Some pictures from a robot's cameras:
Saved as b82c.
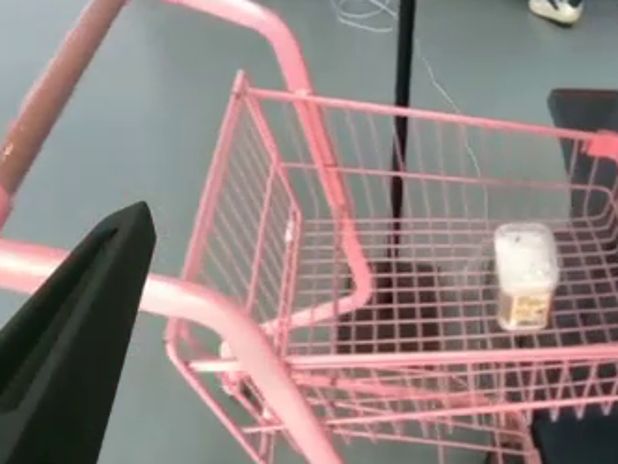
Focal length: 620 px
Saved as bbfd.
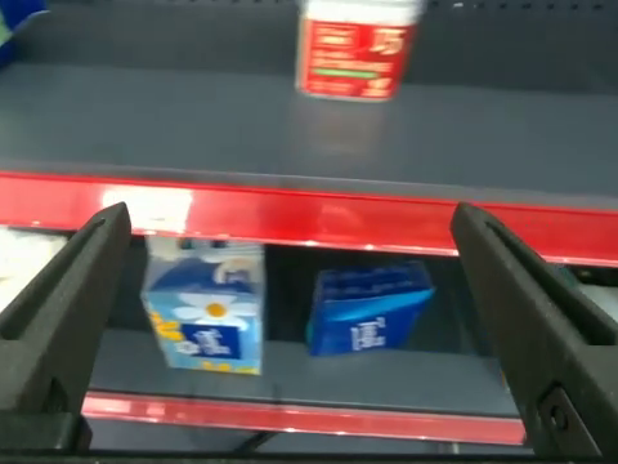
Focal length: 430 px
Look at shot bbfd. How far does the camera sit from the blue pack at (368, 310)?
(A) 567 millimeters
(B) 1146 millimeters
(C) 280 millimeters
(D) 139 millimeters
A

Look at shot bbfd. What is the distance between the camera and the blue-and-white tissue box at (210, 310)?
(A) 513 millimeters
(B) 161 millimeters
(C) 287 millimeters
A

